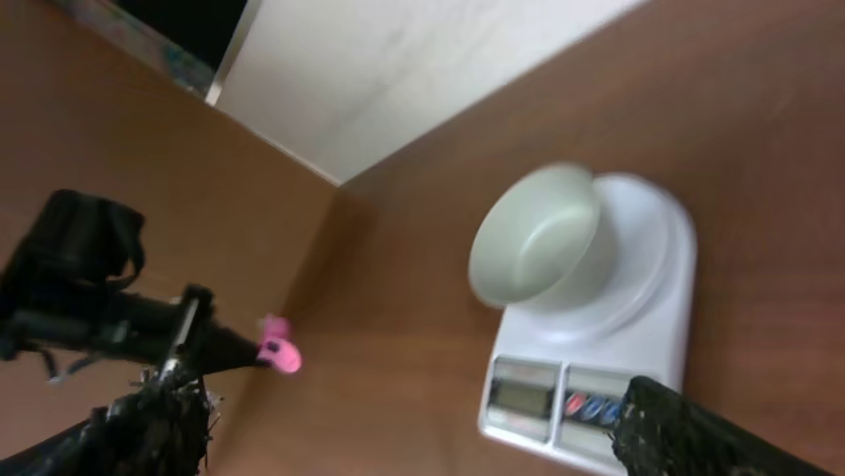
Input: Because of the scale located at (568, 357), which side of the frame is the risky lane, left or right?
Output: right
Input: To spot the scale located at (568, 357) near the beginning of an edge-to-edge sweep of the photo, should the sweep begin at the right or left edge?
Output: right
